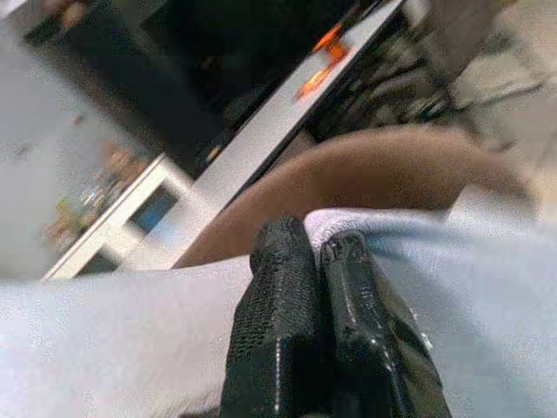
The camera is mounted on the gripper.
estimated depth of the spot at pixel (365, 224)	9.8 cm
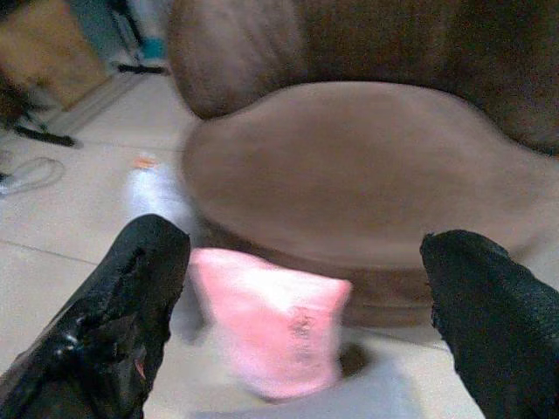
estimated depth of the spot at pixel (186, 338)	82.3 cm
